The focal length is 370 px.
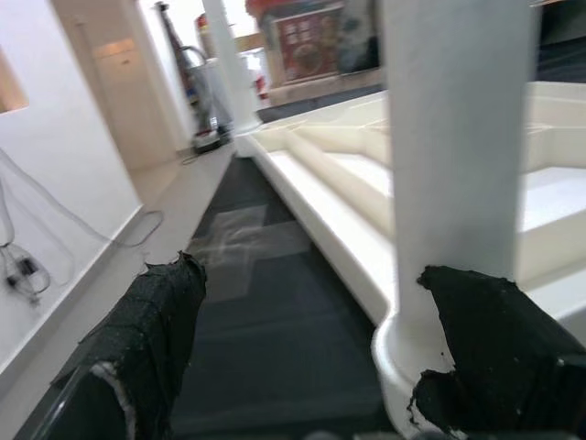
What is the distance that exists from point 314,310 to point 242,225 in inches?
6.10

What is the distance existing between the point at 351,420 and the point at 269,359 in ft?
0.19

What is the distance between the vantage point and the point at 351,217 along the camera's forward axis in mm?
331

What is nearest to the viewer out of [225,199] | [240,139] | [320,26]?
[225,199]

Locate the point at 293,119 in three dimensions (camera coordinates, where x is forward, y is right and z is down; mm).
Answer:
(565, -3, -150)

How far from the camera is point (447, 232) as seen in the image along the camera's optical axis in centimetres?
10.5

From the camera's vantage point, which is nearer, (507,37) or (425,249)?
(507,37)

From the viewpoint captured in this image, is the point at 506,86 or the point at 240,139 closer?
the point at 506,86

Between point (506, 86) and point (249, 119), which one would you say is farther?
point (249, 119)

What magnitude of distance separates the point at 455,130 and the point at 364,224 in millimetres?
226

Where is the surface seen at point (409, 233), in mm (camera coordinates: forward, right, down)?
(111, 34, 4)

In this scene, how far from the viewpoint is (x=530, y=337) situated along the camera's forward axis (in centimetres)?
6.6

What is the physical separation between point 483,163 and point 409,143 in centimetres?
1.9

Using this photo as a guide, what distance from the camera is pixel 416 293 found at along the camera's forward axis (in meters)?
0.11

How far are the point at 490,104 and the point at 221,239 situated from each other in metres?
0.29

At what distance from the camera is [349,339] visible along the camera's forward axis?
0.20m

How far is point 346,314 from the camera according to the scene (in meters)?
0.22

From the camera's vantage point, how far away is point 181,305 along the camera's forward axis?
8.5cm

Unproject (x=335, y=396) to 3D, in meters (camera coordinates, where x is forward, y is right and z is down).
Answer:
(0.174, 0.019, 0.082)

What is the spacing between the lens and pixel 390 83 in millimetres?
101

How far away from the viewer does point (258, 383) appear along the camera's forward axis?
190mm

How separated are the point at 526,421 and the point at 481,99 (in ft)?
0.23

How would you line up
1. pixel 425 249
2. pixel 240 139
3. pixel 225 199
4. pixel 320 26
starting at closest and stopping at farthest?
1. pixel 425 249
2. pixel 225 199
3. pixel 240 139
4. pixel 320 26
